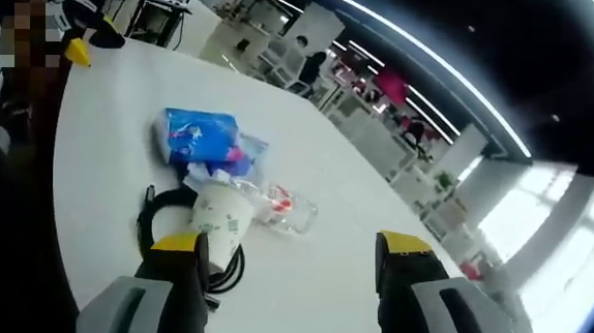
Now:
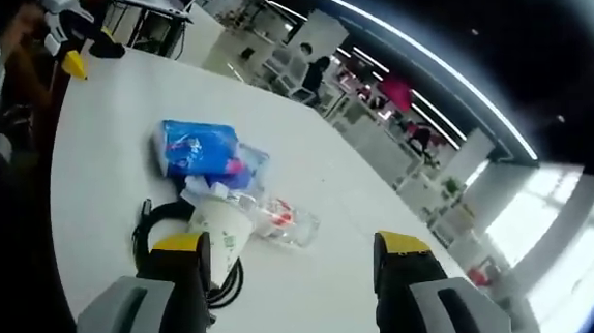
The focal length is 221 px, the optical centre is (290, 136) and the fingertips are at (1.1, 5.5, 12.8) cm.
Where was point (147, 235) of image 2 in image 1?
[151, 222]
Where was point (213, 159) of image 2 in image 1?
[214, 147]
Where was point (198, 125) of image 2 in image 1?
[199, 114]
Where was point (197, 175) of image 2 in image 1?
[199, 162]
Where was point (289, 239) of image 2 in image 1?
[287, 225]
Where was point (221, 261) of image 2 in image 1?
[226, 244]
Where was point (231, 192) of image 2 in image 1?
[232, 178]
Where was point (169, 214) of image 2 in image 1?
[171, 201]
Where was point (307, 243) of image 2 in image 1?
[305, 229]
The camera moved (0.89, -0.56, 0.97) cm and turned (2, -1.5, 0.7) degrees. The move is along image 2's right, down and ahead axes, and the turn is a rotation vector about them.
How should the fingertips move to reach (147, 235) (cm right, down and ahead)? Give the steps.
Match in image 1: (151, 222)
Lens distortion: too large to triangulate
Depth by eye ≈ 18.3 cm
Right of the camera ≈ -15.4 cm
Down from the camera ≈ 10.6 cm
Offset = (right, down, depth) - fingertips = (-15.4, 10.6, 18.3) - (1.1, 5.5, 12.8) = (-16.5, 5.1, 5.5) cm
Would closing now pinch that exact spot? no
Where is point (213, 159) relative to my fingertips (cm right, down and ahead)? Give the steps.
Match in image 1: (214, 147)
Lens distortion: small
Corrected for the turn = (214, 147) rotated by (-2, 1.5, -0.7) degrees = (220, 156)
Disparity in x = 220 - 213 = 7 px, too small to triangulate
Depth by eye ≈ 31.2 cm
Right of the camera ≈ -11.4 cm
Down from the camera ≈ 3.4 cm
Offset = (right, down, depth) - fingertips = (-11.4, 3.4, 31.2) - (1.1, 5.5, 12.8) = (-12.5, -2.1, 18.4) cm
Would closing now pinch that exact spot? no
